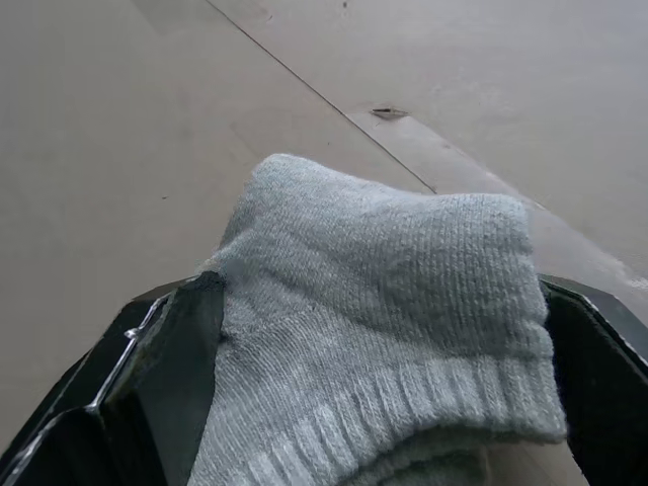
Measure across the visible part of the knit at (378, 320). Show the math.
Actual size: about 6.8 cm
Edge pixels: (224, 320), (544, 320)
Apparent size = 544 - 224 = 320 px
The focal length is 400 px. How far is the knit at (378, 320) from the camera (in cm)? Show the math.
Distance = focal length * actual size / apparent size = 400 * 6.8 / 320 = 8.5 cm
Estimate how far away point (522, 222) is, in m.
0.076
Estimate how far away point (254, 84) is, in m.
0.190
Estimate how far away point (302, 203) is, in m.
0.105
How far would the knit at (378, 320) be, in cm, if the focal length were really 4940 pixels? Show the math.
Distance = focal length * actual size / apparent size = 4940 * 6.8 / 320 = 105.0 cm
